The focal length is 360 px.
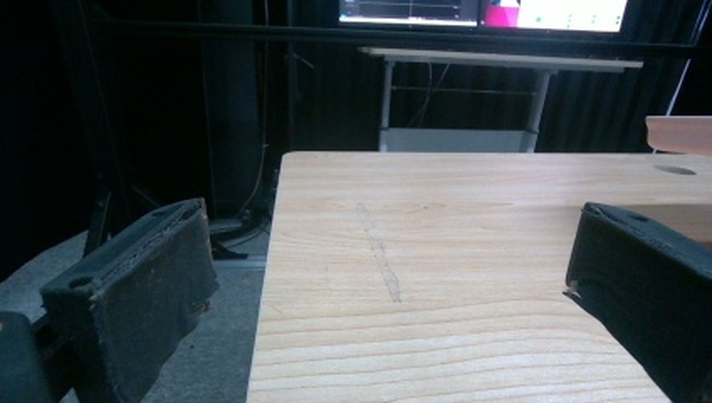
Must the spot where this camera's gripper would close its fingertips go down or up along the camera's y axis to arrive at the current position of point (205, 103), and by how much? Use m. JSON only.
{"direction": "up", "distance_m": 0.349}

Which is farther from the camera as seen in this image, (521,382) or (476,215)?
(476,215)

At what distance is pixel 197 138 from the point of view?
1.310 metres

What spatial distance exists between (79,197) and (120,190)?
527 millimetres

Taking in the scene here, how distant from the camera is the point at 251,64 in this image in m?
1.270

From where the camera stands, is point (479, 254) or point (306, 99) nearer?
point (479, 254)

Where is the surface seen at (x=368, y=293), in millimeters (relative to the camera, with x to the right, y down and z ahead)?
(10, 64, 251)

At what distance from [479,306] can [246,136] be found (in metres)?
1.265

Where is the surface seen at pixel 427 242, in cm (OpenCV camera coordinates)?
(6.4, 3.7, 32.1)

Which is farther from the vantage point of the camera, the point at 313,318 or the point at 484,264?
the point at 484,264

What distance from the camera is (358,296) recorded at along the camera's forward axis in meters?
0.247

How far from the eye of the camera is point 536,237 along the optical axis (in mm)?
345

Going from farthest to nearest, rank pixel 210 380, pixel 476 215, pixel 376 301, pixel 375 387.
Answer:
pixel 210 380
pixel 476 215
pixel 376 301
pixel 375 387

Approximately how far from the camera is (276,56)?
3.971ft

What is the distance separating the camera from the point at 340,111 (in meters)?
1.418

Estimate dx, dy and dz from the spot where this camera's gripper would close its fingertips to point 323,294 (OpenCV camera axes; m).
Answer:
(-0.032, 0.057, 0.132)

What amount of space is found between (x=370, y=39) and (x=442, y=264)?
28.59 inches

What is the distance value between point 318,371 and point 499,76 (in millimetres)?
1527

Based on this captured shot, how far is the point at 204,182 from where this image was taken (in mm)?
1383

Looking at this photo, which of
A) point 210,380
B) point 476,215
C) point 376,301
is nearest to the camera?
point 376,301

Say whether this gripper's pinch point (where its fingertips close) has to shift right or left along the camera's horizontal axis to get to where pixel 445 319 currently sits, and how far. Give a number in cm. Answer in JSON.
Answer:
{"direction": "right", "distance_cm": 4.8}

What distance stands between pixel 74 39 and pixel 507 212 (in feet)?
2.777

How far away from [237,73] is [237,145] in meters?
0.261

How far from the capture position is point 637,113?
1.584m

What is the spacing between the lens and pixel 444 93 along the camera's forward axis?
146.2cm

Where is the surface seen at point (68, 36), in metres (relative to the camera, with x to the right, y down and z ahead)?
(-0.557, -0.321, 0.702)

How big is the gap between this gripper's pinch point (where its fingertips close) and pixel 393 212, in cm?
25.7
